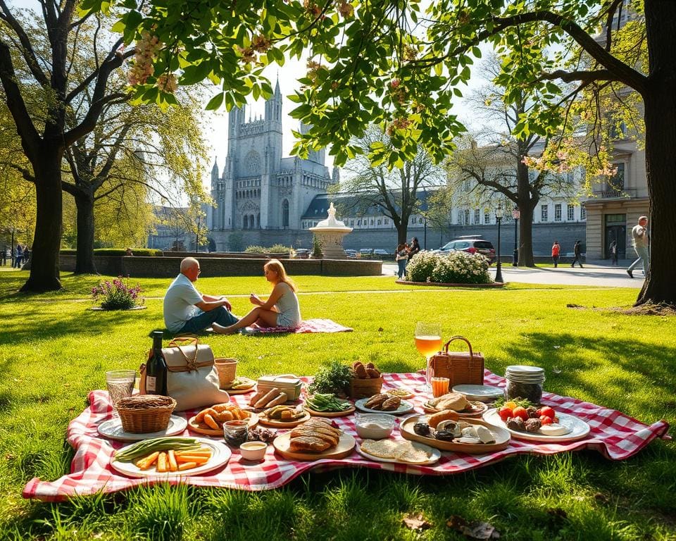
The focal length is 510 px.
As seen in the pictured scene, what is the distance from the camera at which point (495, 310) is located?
1066 cm

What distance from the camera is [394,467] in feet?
9.66

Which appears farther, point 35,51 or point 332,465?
point 35,51

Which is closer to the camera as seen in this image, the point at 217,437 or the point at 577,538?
the point at 577,538

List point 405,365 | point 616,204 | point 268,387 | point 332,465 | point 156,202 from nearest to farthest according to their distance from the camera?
point 332,465 → point 268,387 → point 405,365 → point 156,202 → point 616,204

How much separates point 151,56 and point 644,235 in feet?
54.6

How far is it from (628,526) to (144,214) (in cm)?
2995

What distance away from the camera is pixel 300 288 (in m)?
16.9

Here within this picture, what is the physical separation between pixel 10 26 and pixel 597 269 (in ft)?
96.6

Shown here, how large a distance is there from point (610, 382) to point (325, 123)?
12.8ft

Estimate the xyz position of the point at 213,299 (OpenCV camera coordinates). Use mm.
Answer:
(-1968, 449, 8102)

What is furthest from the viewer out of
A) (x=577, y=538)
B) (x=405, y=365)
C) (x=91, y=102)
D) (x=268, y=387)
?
(x=91, y=102)

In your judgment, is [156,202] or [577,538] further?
[156,202]

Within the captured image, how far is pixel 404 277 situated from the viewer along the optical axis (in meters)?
20.2

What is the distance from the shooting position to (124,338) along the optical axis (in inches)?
298

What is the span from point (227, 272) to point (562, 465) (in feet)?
72.0

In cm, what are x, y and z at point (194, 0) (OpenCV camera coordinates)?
(-116, -218, 415)

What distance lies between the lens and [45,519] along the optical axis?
2.48 metres

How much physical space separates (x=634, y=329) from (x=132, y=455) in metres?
7.54

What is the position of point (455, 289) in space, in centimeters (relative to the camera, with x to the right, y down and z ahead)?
(359, 57, 1577)

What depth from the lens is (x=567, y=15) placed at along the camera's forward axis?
8555mm

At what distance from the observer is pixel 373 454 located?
304cm

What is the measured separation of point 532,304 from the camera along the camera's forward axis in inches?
446
